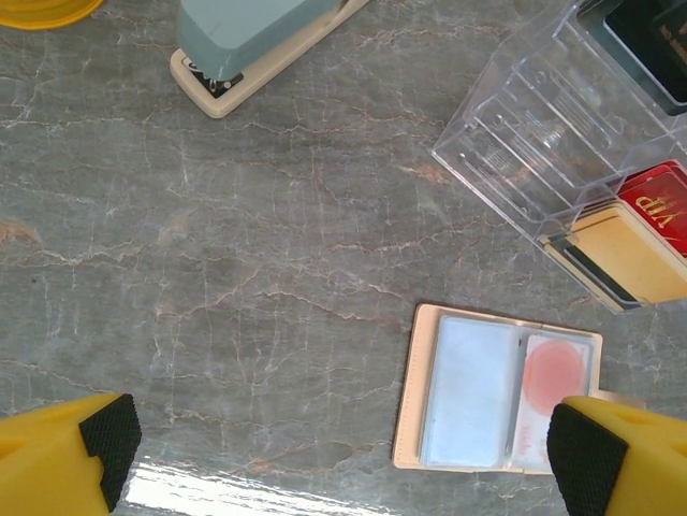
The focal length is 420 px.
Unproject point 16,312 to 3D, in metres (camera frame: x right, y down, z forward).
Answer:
(-0.163, 0.027, 0.211)

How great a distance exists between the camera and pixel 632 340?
33.0cm

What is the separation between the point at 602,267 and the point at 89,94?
13.33 inches

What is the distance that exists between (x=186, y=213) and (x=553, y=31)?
9.59 inches

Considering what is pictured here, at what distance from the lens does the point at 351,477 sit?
0.260 metres

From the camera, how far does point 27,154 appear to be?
214 millimetres

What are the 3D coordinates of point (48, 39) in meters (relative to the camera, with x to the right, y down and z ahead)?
(-0.151, -0.114, 0.218)

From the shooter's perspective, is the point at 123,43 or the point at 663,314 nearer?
the point at 123,43

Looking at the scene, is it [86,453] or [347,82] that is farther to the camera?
[347,82]

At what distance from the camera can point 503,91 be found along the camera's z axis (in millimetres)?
294

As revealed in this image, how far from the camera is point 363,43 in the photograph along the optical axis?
269 mm

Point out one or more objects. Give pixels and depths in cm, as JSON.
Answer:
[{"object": "grey marbled table", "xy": [269, 280], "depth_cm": 24.8}, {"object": "red VIP card", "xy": [660, 198], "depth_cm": 25.9}, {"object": "tan card", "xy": [633, 253], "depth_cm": 27.3}]

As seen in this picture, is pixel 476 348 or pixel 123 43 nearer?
pixel 123 43

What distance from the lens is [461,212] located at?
28.7cm

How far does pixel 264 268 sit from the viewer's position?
248 millimetres

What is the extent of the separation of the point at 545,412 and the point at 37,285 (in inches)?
12.74

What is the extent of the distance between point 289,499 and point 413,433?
0.281 ft

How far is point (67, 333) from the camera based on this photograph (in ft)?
0.713
